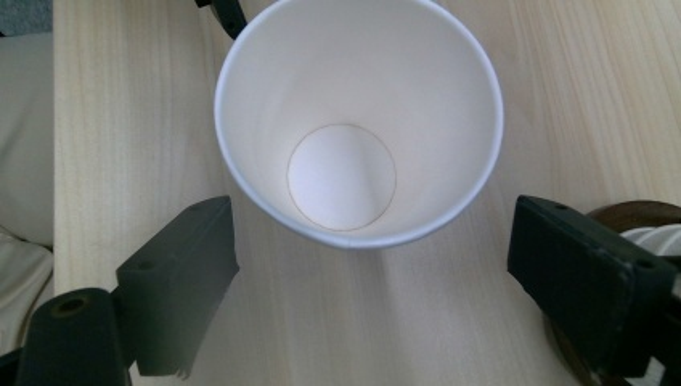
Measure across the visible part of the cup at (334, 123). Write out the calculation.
Physical size ≈ 8.0 cm
Endpoints: (216, 123), (503, 123)
Size in pixels = 503 − 216 = 287 px
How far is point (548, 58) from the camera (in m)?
0.20
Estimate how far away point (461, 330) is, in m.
0.17
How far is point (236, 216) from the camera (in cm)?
17.9
